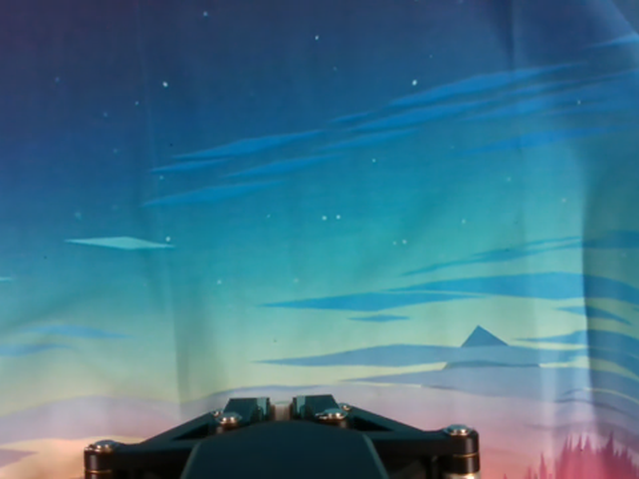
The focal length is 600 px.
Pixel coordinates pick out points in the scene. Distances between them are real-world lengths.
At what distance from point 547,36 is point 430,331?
0.617 feet

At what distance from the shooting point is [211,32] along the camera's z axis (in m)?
0.350

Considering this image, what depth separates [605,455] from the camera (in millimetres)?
377

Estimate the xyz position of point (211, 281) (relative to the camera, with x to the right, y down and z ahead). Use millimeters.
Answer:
(-65, 25, 358)

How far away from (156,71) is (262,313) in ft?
0.512

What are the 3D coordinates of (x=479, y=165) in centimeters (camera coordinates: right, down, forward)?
(9.6, -4.4, 36.7)

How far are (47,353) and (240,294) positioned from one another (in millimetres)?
120

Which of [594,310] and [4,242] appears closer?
[4,242]

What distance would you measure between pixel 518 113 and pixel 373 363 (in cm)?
17.3

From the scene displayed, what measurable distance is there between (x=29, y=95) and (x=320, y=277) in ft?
0.658

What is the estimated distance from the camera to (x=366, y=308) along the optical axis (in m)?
0.366

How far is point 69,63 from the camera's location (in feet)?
1.130

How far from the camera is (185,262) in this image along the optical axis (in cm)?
35.6

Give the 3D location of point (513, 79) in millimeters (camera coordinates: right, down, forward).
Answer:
(114, -95, 366)

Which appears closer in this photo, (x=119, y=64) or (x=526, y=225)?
(x=119, y=64)

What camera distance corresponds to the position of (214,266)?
1.172ft

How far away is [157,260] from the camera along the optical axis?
35.4 cm

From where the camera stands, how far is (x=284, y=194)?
359 millimetres

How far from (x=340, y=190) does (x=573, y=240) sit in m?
0.144

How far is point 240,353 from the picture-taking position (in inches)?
14.19
